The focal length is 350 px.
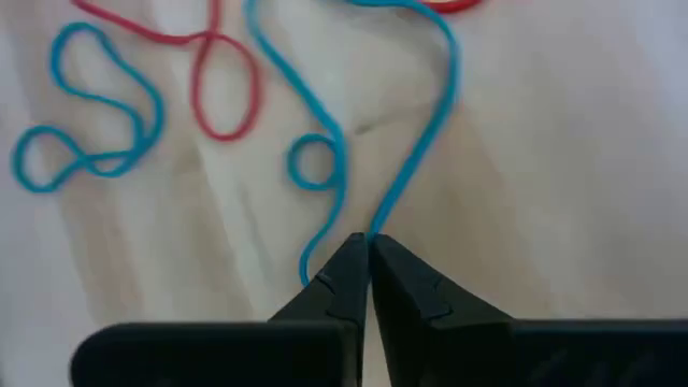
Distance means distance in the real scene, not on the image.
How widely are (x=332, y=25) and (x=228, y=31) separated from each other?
38mm

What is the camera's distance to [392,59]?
0.102 metres

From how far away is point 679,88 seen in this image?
82 millimetres

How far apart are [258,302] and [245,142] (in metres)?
0.053

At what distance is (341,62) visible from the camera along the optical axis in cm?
10.7

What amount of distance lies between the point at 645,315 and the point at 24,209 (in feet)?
0.730

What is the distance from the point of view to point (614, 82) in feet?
0.282

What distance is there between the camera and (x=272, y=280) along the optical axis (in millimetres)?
111

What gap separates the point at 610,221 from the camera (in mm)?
86

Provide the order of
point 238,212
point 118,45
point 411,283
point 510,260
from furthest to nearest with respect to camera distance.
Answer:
point 118,45
point 238,212
point 510,260
point 411,283

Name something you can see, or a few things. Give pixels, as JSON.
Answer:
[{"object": "long blue rubber band", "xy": [414, 152]}]

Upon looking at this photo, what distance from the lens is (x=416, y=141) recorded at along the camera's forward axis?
10.1 cm

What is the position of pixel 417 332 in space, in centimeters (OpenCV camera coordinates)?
(1.4, 2.6, 6.6)

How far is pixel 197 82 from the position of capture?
12.3 centimetres

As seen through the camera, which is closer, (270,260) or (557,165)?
(557,165)

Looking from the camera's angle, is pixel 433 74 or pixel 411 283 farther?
pixel 433 74

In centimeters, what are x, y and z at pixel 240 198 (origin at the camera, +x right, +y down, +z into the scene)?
(-3.3, 0.2, 11.3)

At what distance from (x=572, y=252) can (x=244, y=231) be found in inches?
3.69
